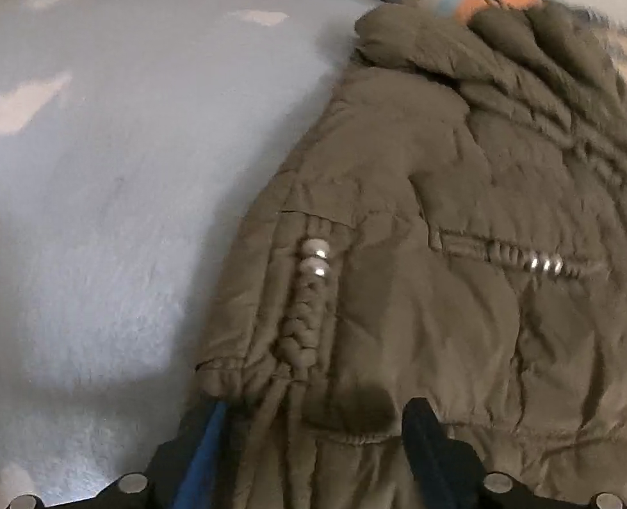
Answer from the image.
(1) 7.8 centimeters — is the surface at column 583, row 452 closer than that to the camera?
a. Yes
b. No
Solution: b
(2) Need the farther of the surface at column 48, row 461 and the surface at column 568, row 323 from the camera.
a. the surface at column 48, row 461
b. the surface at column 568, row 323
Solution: b
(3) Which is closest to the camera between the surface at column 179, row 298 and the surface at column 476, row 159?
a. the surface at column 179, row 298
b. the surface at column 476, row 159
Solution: a
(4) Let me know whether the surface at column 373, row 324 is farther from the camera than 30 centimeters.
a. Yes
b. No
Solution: b
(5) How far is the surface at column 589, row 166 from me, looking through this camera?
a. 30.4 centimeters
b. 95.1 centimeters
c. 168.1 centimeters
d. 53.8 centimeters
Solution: a
